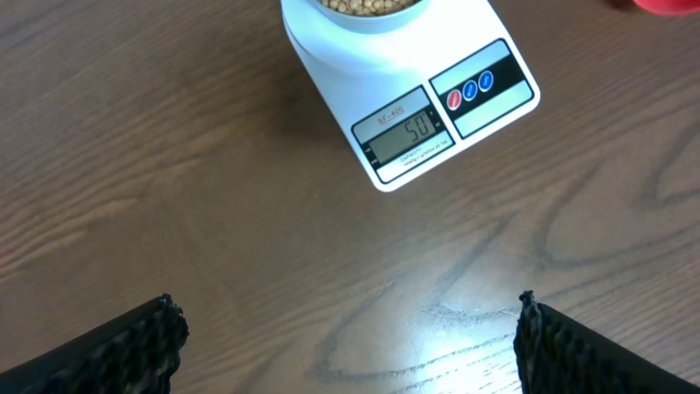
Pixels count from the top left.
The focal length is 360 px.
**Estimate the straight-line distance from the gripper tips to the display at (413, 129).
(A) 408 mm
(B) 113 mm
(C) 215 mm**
C

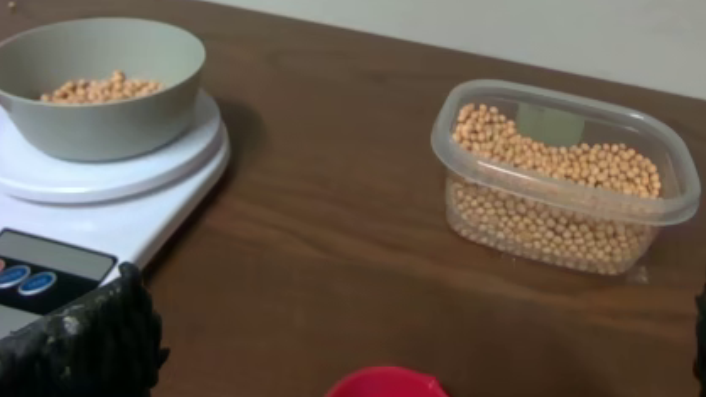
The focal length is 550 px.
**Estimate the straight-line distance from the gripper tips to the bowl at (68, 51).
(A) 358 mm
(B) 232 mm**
A

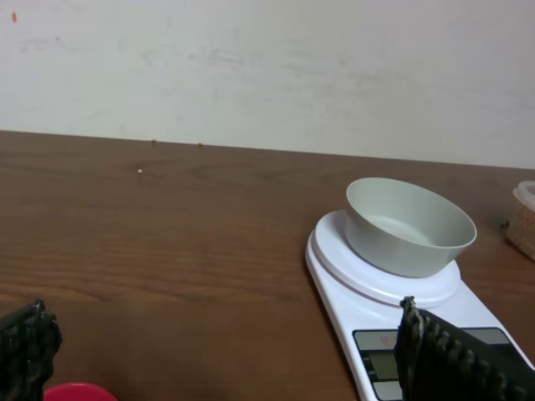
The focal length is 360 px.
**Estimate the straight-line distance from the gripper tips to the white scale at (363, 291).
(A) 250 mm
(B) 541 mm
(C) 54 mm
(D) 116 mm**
A

